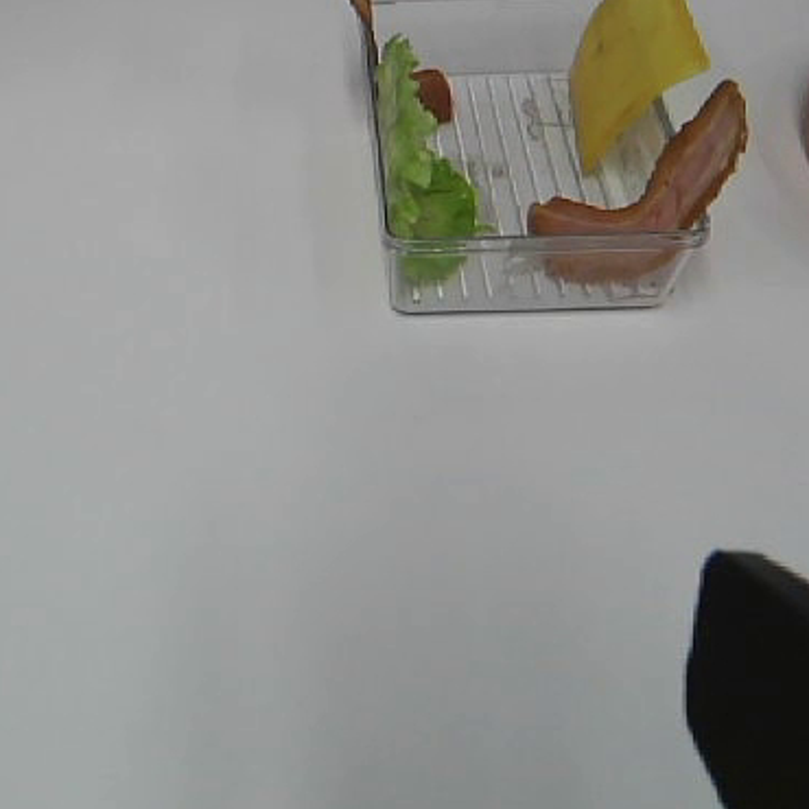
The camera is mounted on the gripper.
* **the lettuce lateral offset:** Right: 6.9 cm.
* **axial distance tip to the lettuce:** 36.8 cm.
